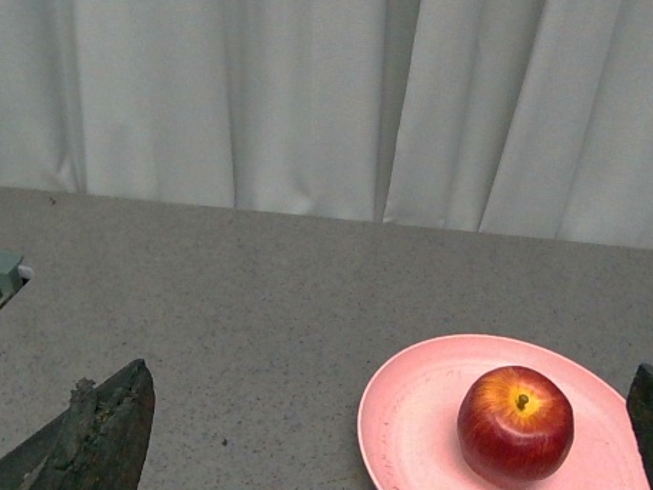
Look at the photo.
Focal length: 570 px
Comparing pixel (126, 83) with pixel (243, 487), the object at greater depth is pixel (126, 83).
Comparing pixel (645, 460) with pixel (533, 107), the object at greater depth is pixel (533, 107).
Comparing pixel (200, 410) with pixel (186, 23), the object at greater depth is pixel (186, 23).
